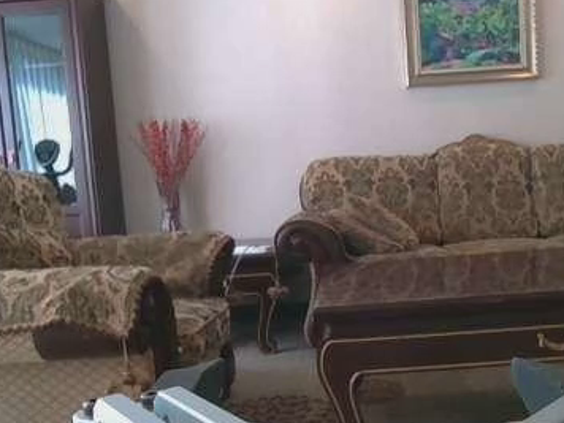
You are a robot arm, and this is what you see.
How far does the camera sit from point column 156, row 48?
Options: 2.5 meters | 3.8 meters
3.8 meters
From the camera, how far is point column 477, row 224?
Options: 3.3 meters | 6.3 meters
3.3 meters
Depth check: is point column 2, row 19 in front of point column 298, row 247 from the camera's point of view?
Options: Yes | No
No
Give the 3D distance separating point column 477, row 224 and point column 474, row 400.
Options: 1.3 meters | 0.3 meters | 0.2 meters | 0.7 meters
1.3 meters
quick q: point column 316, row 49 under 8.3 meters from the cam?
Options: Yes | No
Yes
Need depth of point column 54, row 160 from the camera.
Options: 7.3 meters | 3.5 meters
3.5 meters
